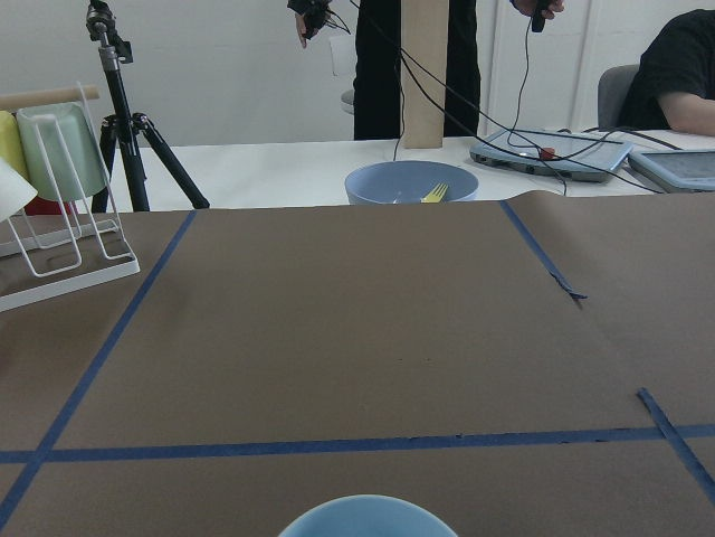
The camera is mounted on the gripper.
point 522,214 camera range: 24.7in.
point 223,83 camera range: 91.3in.
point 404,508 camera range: 8.0in.
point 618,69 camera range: 59.4in.
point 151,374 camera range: 15.4in.
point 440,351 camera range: 16.1in.
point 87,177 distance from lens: 20.4in.
